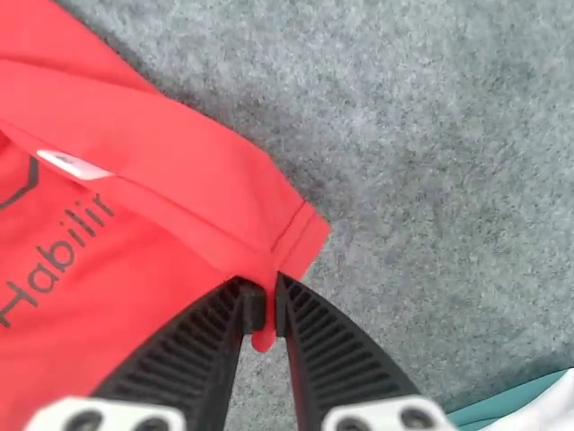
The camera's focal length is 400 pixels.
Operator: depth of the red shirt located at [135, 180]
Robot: approx. 0.148 meters
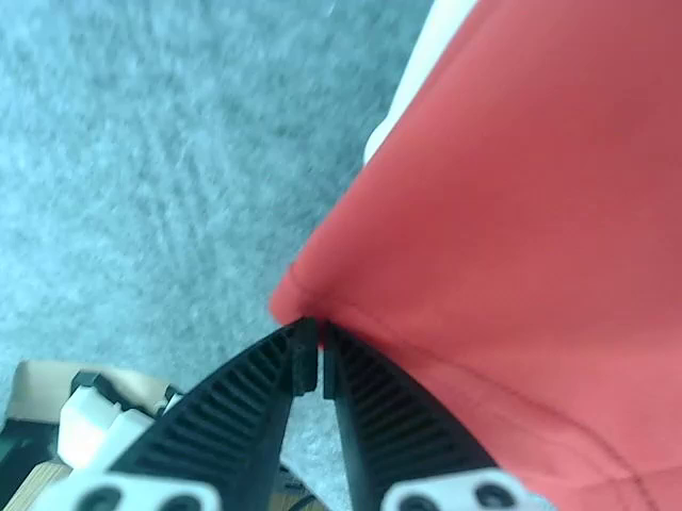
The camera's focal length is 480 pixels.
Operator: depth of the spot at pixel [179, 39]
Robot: approx. 0.144 meters
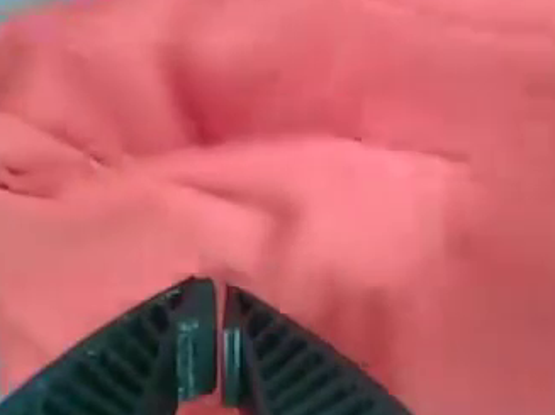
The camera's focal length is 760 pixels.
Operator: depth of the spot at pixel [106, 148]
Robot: approx. 0.136 meters
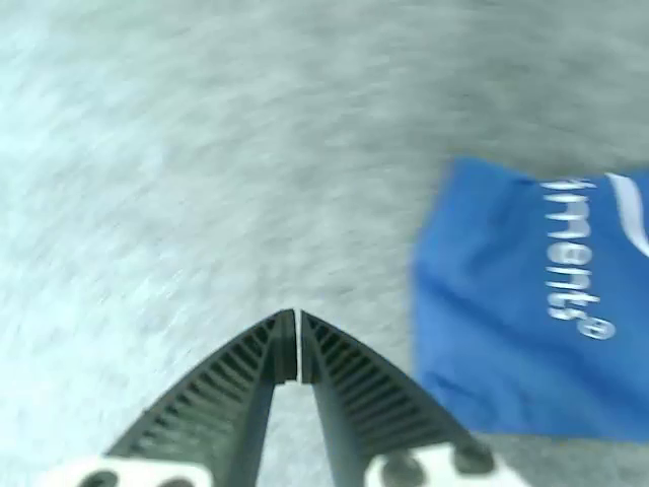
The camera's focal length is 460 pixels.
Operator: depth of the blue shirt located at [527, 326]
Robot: approx. 0.242 meters
